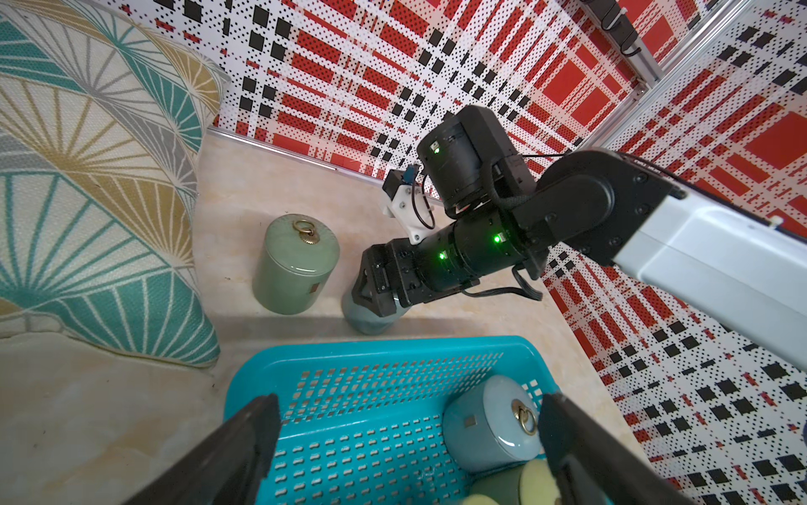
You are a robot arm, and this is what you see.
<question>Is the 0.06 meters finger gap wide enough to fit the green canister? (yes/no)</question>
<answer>no</answer>
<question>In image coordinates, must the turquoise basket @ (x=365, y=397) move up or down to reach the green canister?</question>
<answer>up</answer>
